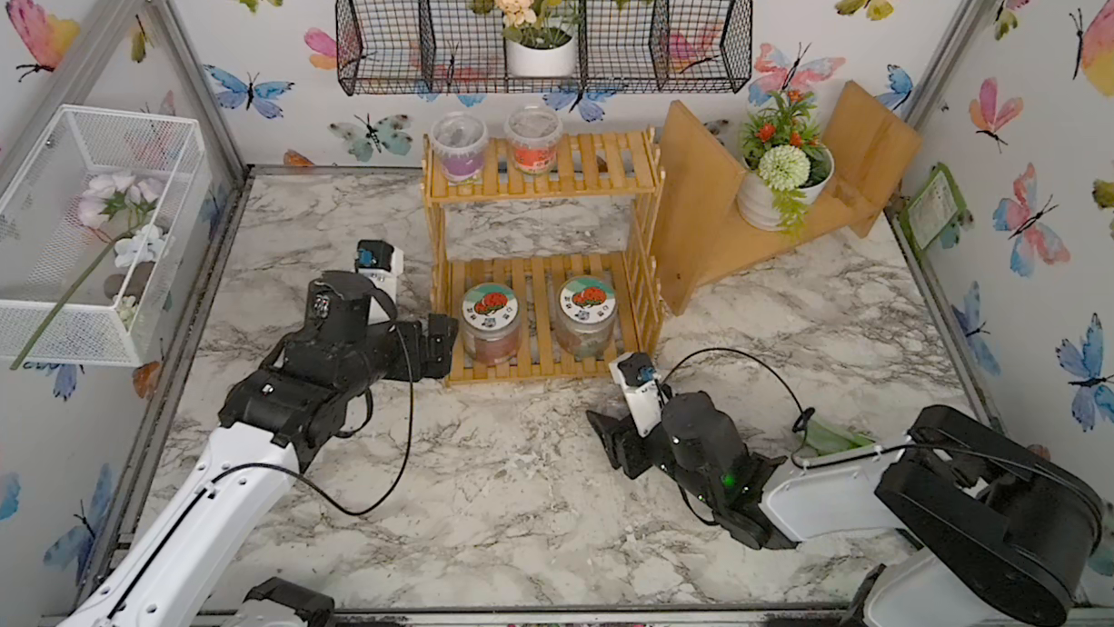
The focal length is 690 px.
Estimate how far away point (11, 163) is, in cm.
69.4
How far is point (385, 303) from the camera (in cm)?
62.8
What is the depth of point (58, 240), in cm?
75.3
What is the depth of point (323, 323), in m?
0.59
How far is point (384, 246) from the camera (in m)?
0.71
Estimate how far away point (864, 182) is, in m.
1.08
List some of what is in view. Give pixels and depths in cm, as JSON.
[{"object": "red seed plastic jar", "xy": [534, 131], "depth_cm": 80.5}, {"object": "purple seed plastic jar", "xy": [460, 136], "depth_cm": 80.1}, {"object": "pink artificial flower stem", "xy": [115, 204], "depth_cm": 76.2}, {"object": "potted red white flowers", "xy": [788, 170], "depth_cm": 92.1}, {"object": "white pot peach flowers", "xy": [539, 44], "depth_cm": 94.5}]
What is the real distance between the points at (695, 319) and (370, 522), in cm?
53.8
